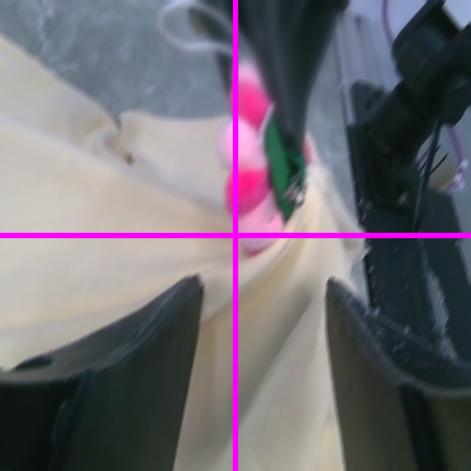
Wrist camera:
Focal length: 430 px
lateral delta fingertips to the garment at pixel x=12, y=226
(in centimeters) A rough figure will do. left by 17 cm
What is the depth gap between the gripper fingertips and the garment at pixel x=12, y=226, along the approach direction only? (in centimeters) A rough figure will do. 9 cm
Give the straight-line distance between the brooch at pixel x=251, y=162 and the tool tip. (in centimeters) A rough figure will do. 5 cm
